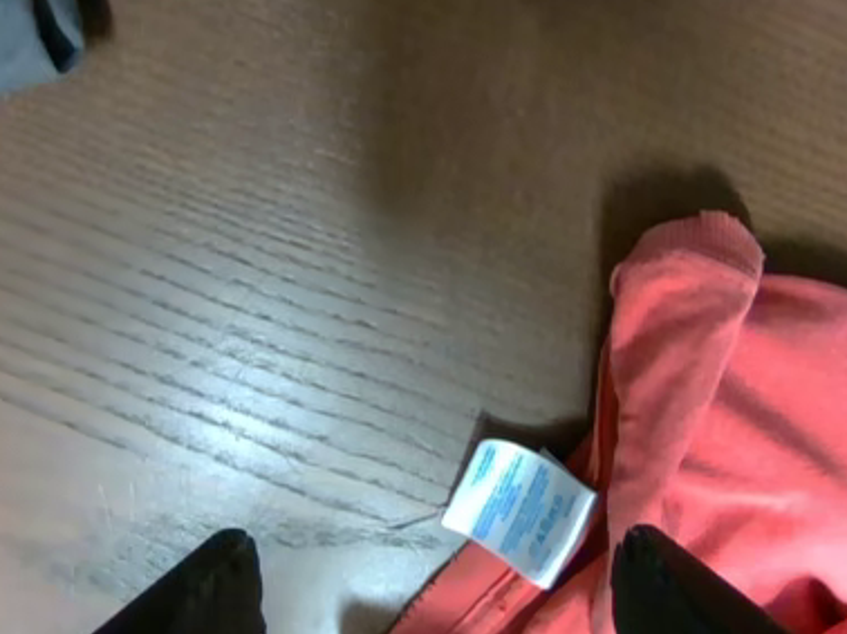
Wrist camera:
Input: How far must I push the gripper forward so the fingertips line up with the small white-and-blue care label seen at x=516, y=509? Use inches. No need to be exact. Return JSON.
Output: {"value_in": 3}
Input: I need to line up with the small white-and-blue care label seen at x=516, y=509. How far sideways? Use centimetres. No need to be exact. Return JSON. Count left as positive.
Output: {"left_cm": -2}
